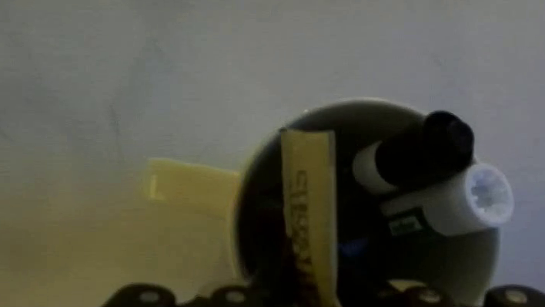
> From the camera, how far is the sugar packet seen at (310, 212)?
around 5.6 inches
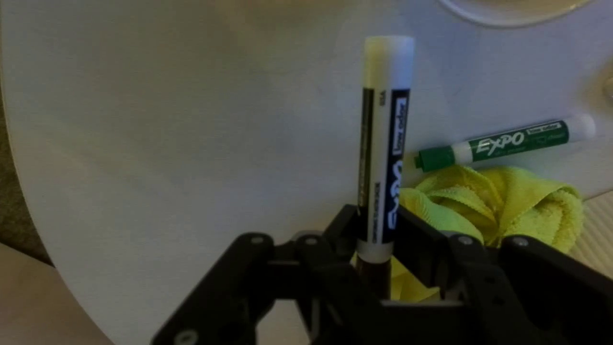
> From the camera, how far is the green-and-white plastic marker seen at (522, 140)?
around 10.0 inches
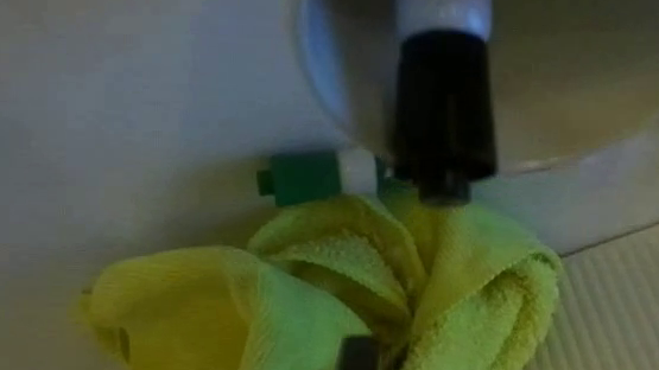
> From the camera, how far is the black marker seen at (444, 97)?
around 5.5 inches
